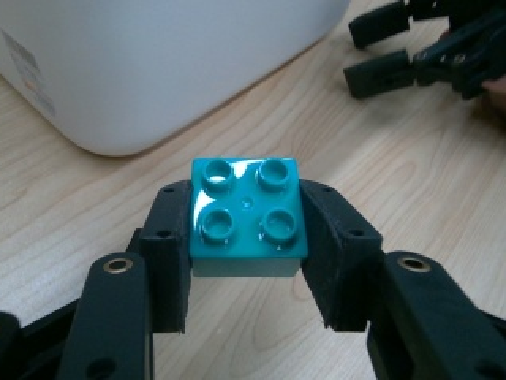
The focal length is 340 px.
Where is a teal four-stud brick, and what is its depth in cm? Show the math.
Position in the image: (247, 214)
Endpoints: (249, 159), (249, 276)
Span in the image = 276 - 159 = 117 px
Real span ~ 3.5 cm
Depth = focal length * real span / span in the image = 340 * 3.5 / 117 = 10.2 cm
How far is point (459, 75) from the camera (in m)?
0.190
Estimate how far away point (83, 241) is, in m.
0.160
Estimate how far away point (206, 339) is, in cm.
14.3
